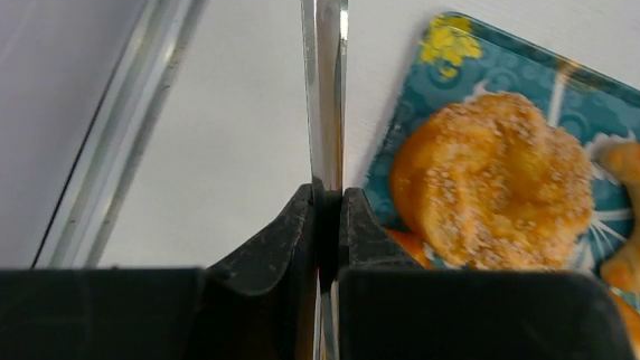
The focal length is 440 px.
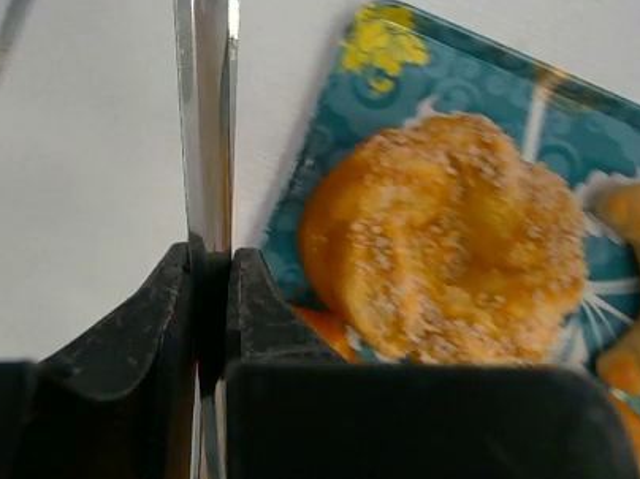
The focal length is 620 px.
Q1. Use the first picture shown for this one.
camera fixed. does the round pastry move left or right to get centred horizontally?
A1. left

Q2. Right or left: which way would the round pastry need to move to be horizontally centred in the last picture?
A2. left

